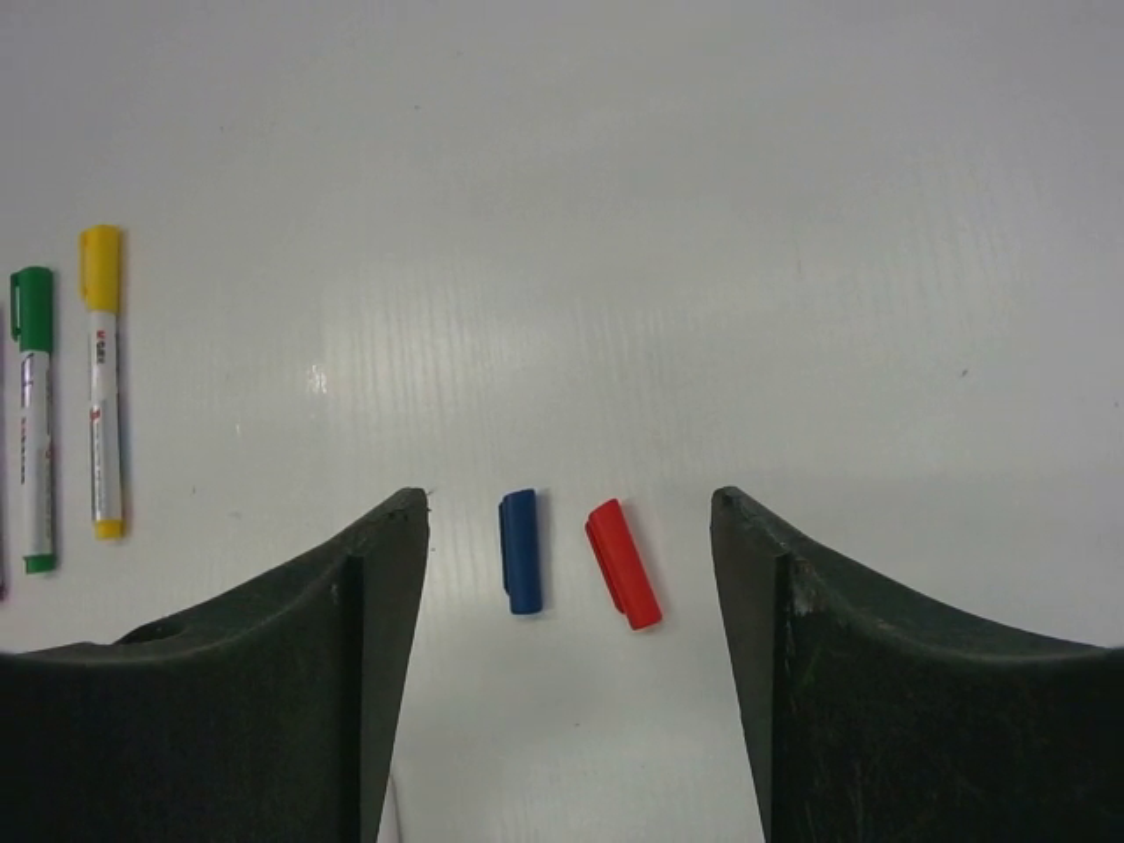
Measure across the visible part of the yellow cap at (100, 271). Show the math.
Actual span ≈ 3.9 cm
Edges: (100, 225), (100, 309)
Span in pixels = 309 - 225 = 84 px
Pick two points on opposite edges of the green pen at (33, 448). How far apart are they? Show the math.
Actual span ≈ 13.9 cm
Edges: (32, 267), (34, 573)
Span in pixels = sqrt((34 - 32)^2 + (573 - 267)^2) = 306 px
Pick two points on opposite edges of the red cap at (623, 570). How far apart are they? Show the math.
Actual span ≈ 4.0 cm
Edges: (599, 508), (644, 626)
Span in pixels = sqrt((644 - 599)^2 + (626 - 508)^2) = 126 px
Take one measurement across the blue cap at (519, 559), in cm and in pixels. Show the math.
Actual span ≈ 4.0 cm
Edges: (516, 493), (523, 614)
Span in pixels = sqrt((523 - 516)^2 + (614 - 493)^2) = 121 px
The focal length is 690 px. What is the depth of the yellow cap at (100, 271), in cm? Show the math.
Distance = focal length * actual span / span in pixels = 690 * 3.9 / 84 = 32.0 cm
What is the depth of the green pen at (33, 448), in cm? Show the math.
Distance = focal length * actual span / span in pixels = 690 * 13.9 / 306 = 31.3 cm
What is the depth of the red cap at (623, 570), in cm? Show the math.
Distance = focal length * actual span / span in pixels = 690 * 4.0 / 126 = 21.9 cm
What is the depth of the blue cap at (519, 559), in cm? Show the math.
Distance = focal length * actual span / span in pixels = 690 * 4.0 / 121 = 22.8 cm
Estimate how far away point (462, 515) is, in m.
0.249
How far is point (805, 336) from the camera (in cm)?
22.4
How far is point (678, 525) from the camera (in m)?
0.227
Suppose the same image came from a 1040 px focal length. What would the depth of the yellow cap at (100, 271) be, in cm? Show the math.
Distance = focal length * actual span / span in pixels = 1040 * 3.9 / 84 = 48.3 cm
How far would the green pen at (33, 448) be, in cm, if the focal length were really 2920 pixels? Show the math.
Distance = focal length * actual span / span in pixels = 2920 * 13.9 / 306 = 132.6 cm
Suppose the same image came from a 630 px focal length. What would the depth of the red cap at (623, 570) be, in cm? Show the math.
Distance = focal length * actual span / span in pixels = 630 * 4.0 / 126 = 20.0 cm
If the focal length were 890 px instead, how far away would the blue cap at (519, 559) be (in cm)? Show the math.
Distance = focal length * actual span / span in pixels = 890 * 4.0 / 121 = 29.4 cm
